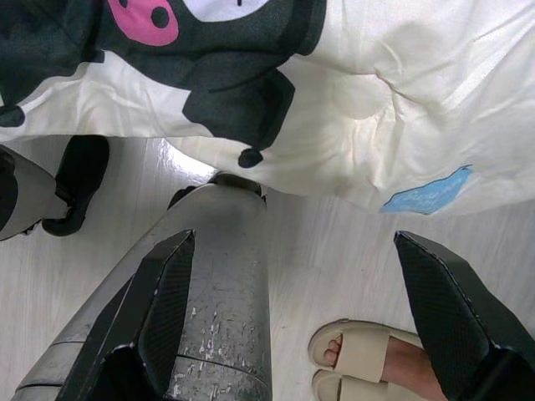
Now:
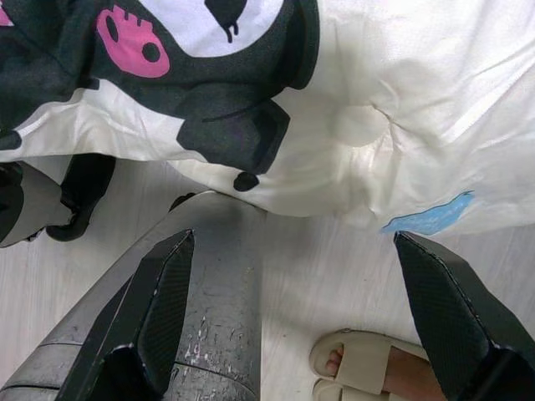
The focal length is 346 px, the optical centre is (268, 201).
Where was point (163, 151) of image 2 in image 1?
[168, 125]
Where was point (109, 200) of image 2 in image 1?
[104, 195]
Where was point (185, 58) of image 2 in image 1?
[195, 24]
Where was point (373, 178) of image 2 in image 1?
[375, 151]
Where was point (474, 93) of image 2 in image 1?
[475, 57]
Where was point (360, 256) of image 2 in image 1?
[357, 245]
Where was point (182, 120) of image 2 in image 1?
[188, 92]
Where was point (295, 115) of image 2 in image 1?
[300, 86]
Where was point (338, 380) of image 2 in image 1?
[338, 370]
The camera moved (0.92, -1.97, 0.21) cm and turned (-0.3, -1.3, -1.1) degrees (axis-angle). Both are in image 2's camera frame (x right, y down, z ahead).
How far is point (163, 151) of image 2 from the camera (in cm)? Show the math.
Same point in image 1: (168, 125)
Lens distortion: small
Corrected for the turn = (168, 125) rotated by (0.3, 1.3, 1.1) degrees = (178, 122)
Shift in y = 122 - 151 = -29 px
Pixels from centre = 122 - 201 = -79 px
Depth = (focal length * move down - pixels from centre * move ahead) / shift = (346 * (-1.97) - (-79) * 0.21) / (-29) = (-681.62 - (-16.59)) / (-29) = -665.03 / (-29) = 22.9 cm
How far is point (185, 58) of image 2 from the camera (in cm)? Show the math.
Same point in image 1: (195, 24)
Lens distortion: small
Corrected for the turn = (195, 24) rotated by (0.3, 1.3, 1.1) degrees = (206, 21)
Shift in y = 21 - 58 = -37 px
Pixels from centre = 21 - 201 = -180 px
Depth = (focal length * move down - pixels from centre * move ahead) / shift = (346 * (-1.97) - (-180) * 0.21) / (-37) = (-681.62 - (-37.8)) / (-37) = -643.82 / (-37) = 17.4 cm
